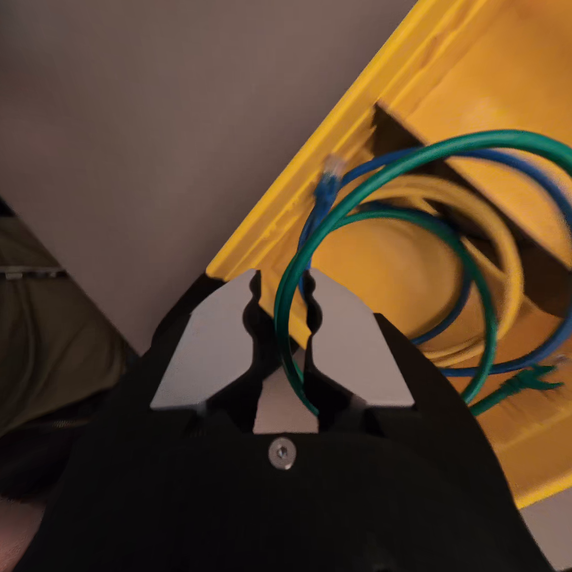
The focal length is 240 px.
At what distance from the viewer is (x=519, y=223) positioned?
125 mm

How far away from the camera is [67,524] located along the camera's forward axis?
1.73 inches

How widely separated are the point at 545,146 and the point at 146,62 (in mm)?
327

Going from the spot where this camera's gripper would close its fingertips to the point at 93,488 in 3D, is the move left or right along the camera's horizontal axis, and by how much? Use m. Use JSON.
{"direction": "left", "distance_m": 0.038}

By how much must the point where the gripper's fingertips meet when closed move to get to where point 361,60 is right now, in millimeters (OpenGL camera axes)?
(63, 178, -51)

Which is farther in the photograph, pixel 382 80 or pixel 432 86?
pixel 432 86

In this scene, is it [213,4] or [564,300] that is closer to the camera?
[564,300]

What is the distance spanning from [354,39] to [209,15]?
0.135 m

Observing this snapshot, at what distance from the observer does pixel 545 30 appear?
0.166m

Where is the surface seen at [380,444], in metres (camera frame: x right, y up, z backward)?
(0.020, -0.034, -0.052)

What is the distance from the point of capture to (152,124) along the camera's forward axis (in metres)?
0.249

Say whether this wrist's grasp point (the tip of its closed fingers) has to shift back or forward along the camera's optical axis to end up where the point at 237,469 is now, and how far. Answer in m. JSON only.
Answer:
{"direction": "back", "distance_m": 0.097}

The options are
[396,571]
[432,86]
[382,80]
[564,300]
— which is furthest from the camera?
[432,86]

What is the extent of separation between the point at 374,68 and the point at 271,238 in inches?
4.17

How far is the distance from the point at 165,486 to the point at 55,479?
73.1cm

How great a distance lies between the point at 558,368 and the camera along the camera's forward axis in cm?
15.2

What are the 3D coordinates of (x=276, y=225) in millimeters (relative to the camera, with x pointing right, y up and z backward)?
(-7, 42, -164)

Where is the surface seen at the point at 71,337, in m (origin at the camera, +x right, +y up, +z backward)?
(-0.325, -0.078, -0.362)

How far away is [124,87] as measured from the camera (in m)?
0.249

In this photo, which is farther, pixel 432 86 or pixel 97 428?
pixel 432 86

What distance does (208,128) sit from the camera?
236mm

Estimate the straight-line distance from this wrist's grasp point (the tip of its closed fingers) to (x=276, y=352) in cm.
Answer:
12.1

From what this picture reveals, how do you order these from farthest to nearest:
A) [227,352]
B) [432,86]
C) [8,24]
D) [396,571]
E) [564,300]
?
[8,24], [432,86], [564,300], [227,352], [396,571]

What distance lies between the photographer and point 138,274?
286mm

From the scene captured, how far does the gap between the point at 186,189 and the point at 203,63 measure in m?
0.115

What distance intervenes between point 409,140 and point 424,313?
0.144 meters

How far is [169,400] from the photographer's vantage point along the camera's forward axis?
0.064 metres
